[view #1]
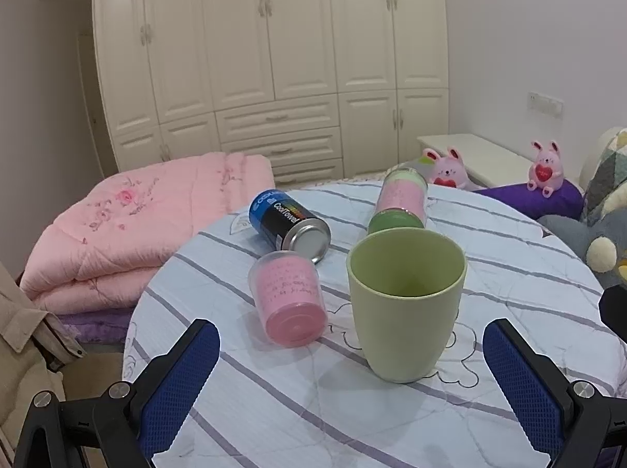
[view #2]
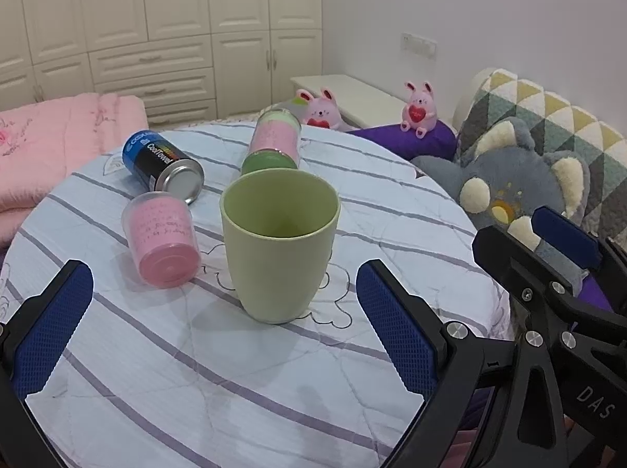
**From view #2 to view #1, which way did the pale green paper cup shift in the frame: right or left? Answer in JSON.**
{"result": "right"}

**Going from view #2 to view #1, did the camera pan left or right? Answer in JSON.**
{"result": "left"}

